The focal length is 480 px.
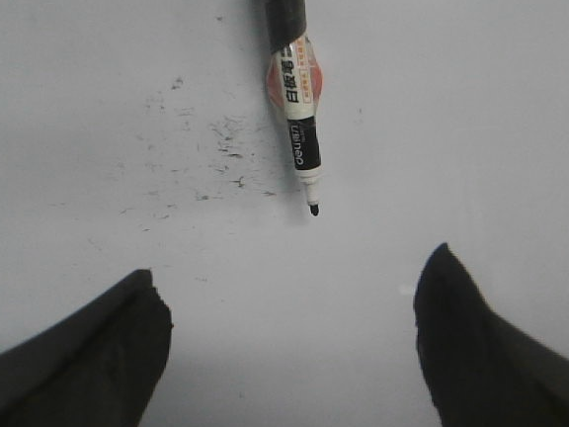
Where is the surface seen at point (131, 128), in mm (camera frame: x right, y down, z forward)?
(-84, -47, 269)

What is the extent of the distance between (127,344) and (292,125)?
0.169m

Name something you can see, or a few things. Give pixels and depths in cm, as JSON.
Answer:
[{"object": "whiteboard", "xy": [489, 128], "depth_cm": 27.4}, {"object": "marker", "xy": [295, 99], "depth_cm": 23.8}]

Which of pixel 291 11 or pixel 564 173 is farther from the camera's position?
pixel 564 173

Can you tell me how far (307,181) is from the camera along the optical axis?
0.259 metres

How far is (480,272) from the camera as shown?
1.037 feet

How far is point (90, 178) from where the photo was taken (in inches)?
11.07

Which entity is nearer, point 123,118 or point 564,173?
point 123,118

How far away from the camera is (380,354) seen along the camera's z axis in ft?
1.123

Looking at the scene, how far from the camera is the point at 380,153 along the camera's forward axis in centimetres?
27.9

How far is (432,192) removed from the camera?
29.0 centimetres

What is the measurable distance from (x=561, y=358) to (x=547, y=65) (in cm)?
23.1

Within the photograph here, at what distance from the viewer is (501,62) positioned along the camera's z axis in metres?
0.258

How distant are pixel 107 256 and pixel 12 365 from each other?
0.240 meters

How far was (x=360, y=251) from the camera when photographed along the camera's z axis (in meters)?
0.306

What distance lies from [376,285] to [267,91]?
0.472 feet

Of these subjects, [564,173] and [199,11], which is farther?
[564,173]

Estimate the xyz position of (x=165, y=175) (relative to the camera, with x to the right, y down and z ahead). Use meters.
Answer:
(-0.069, -0.022, 0.282)
